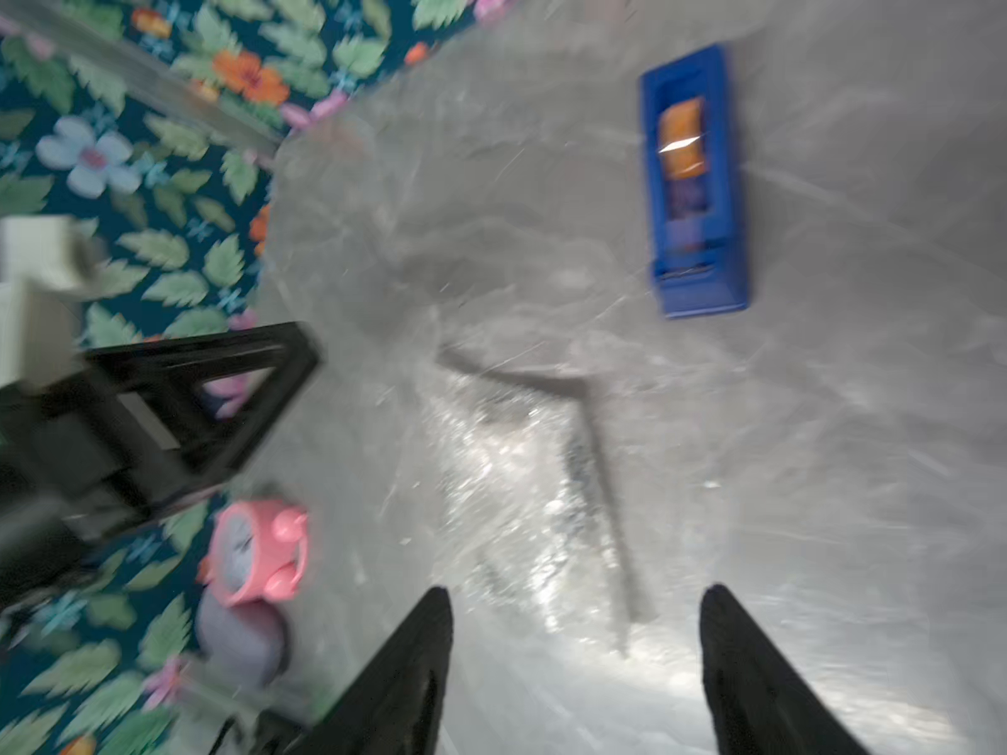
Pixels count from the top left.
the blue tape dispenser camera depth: 262 millimetres
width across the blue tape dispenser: 53 millimetres
